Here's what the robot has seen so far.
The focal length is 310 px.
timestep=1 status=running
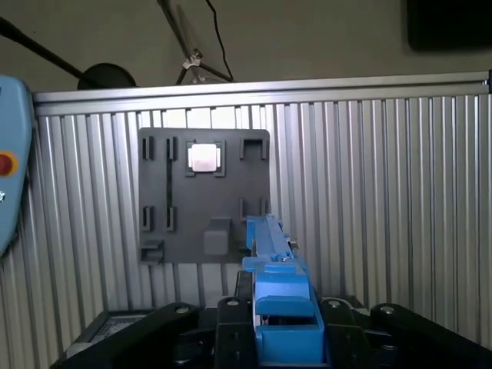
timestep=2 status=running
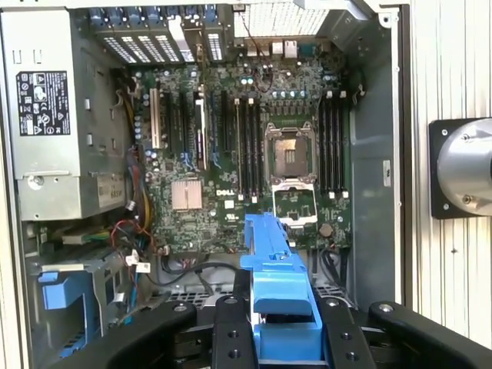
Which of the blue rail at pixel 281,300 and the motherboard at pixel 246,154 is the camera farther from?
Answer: The motherboard
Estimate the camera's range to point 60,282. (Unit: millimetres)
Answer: About 336 mm
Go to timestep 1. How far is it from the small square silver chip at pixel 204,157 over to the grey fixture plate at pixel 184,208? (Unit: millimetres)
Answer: About 85 mm
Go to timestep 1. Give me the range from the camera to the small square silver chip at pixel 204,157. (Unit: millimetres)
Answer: About 469 mm
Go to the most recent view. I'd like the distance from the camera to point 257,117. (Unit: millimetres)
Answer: About 459 mm
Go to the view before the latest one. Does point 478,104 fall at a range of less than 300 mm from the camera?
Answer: Nope
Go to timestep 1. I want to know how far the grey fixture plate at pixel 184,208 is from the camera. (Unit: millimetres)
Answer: About 482 mm
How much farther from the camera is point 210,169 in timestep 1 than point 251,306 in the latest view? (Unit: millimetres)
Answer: 358 mm
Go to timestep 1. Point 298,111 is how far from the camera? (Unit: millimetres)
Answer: About 496 mm
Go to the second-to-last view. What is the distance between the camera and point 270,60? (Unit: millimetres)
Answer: About 1286 mm
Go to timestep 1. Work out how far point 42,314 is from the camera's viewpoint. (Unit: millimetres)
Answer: About 487 mm
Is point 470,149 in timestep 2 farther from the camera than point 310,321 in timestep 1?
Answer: Yep
